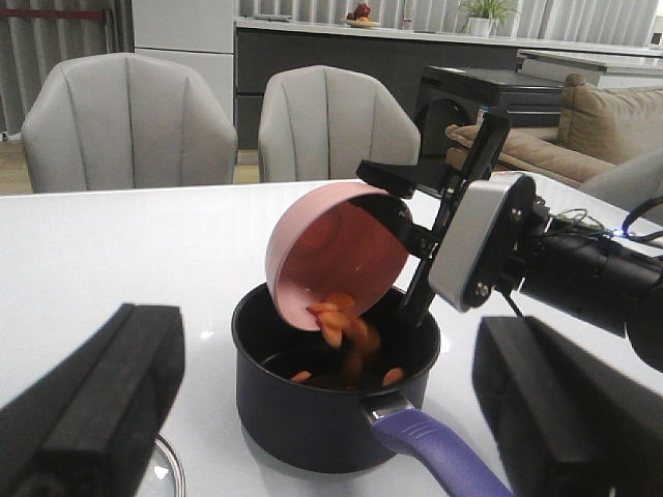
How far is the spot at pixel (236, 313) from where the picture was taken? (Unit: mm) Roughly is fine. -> Around 412 millimeters
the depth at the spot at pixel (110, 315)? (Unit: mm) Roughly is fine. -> Around 547 millimeters
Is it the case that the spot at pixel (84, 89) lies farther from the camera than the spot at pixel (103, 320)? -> Yes
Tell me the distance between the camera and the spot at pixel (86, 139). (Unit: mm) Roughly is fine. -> Around 1213 millimeters
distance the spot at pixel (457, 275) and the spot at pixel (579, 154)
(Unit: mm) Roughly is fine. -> Around 1462 millimeters
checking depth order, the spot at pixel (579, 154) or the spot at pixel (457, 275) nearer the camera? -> The spot at pixel (457, 275)
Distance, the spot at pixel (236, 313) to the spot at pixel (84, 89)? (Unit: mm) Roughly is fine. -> Around 1010 millimeters
